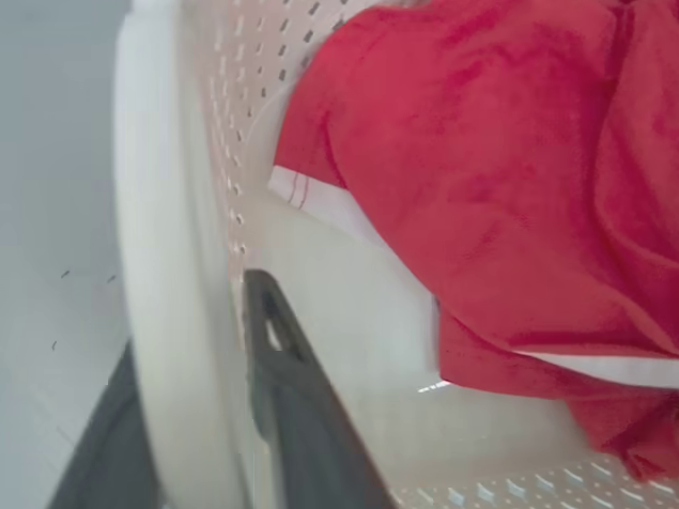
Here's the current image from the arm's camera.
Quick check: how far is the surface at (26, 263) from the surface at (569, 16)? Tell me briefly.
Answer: They're about 25.0 centimeters apart.
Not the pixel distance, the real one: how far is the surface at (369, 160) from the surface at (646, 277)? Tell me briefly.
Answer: approx 12.2 centimeters
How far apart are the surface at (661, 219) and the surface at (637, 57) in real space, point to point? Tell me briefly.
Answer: About 5.6 centimeters apart.
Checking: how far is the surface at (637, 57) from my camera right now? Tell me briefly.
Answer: 19.6 centimeters.
